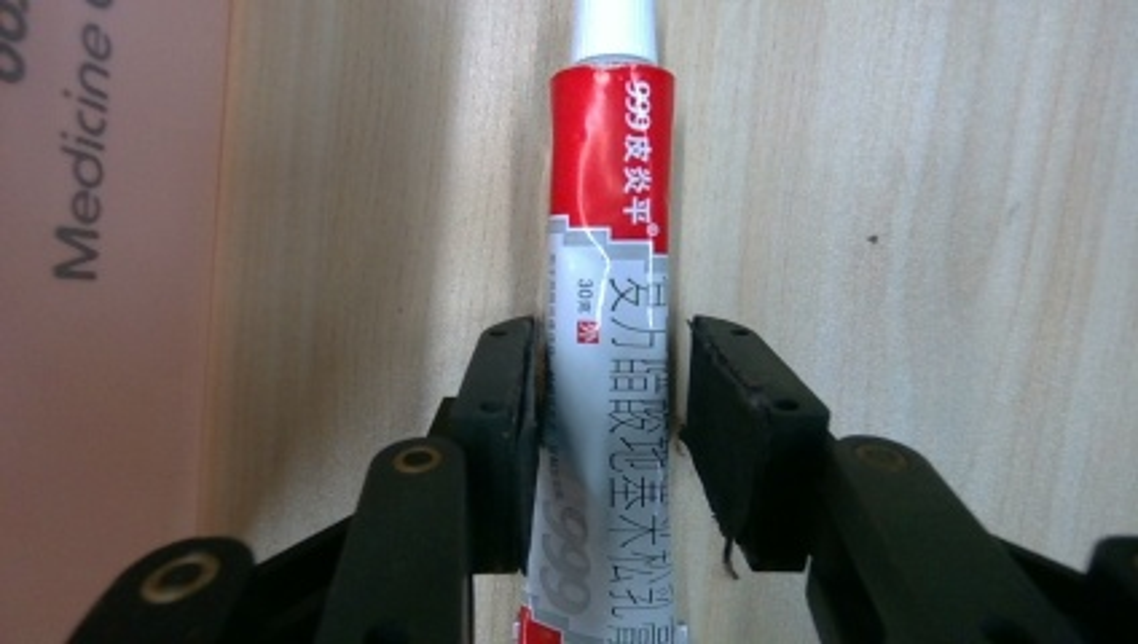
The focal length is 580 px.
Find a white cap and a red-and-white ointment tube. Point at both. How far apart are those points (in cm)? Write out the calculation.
White cap: pixel (602, 33), depth ≈ 8.2 cm
Red-and-white ointment tube: pixel (599, 570), depth ≈ 9.0 cm
Offset across the image ≈ 7.9 cm
Depth offset = 9.0 - 8.2 = 0.8 cm
Distance = √(offset across the image² + depth offset²) = √(7.9² + 0.8²) = 7.9 cm
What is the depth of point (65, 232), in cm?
7.4
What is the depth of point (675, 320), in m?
0.11
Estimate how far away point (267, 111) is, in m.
0.11
